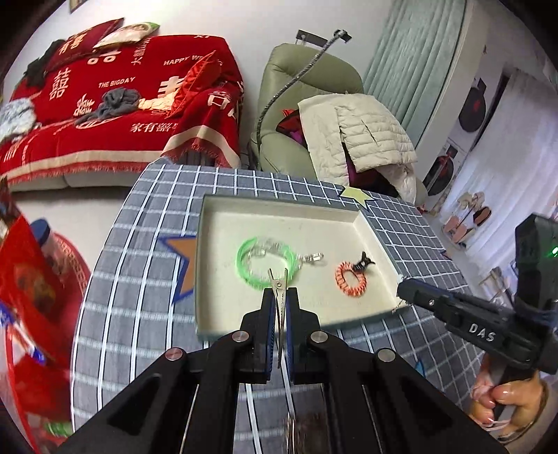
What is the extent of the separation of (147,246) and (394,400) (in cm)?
29.9

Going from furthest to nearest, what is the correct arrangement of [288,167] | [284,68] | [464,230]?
1. [464,230]
2. [284,68]
3. [288,167]

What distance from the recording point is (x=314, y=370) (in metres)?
0.063

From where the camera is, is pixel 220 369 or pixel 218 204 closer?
pixel 220 369

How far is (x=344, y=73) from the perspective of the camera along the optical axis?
1.067 metres

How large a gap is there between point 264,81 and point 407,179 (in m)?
0.920

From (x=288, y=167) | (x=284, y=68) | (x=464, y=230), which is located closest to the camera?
(x=288, y=167)

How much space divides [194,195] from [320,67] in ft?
4.094

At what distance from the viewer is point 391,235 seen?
43.2 cm

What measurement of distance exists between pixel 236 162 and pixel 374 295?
780 mm

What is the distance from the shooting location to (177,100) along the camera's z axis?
80.9cm

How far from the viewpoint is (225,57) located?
1.020 meters

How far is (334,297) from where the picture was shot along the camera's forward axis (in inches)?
10.82

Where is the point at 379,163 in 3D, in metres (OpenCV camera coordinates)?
(0.332, -0.255, 0.642)

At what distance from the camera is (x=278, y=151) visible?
0.726 m

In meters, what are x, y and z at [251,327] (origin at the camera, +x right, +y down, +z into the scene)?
(-0.013, 0.038, 0.087)

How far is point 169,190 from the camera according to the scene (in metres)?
0.339

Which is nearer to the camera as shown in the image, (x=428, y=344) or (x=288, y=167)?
(x=428, y=344)

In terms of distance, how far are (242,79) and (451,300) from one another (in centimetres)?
169.5

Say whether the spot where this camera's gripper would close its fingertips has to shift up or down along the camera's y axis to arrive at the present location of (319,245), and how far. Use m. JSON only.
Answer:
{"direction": "up", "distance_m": 0.024}

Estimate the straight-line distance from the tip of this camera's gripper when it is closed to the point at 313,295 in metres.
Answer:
0.149

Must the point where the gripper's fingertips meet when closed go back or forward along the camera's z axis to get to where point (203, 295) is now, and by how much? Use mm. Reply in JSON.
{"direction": "forward", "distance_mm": 94}

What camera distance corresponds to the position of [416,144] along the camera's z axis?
3.719 feet

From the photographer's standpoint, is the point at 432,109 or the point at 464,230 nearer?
the point at 432,109

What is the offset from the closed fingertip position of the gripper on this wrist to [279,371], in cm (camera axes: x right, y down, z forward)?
(-0.2, 10.1, 6.1)

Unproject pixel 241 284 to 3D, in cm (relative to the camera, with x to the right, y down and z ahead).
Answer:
(-4.8, 5.5, 25.3)

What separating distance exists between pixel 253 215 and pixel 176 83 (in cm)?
127.5
